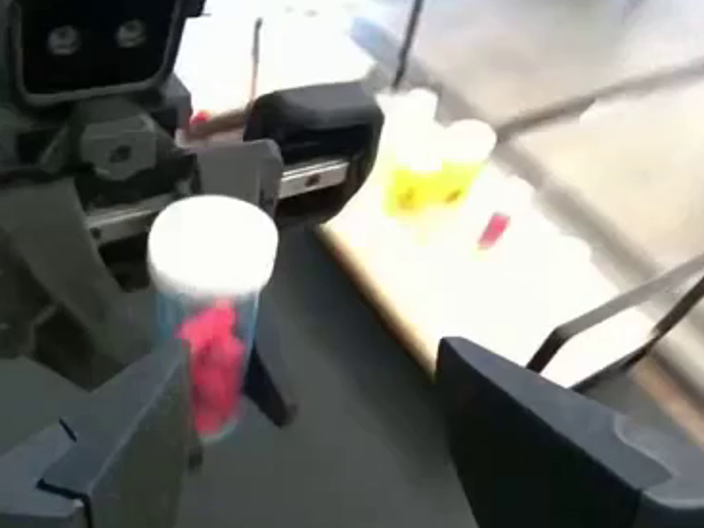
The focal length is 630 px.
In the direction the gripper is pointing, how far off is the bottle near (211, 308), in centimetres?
Still 2.3 cm.
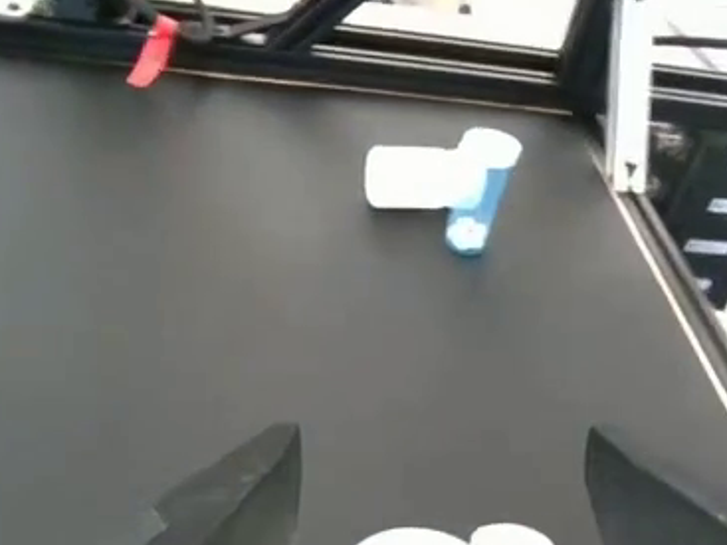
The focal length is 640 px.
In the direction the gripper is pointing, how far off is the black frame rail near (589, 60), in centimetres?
Still 40.7 cm.
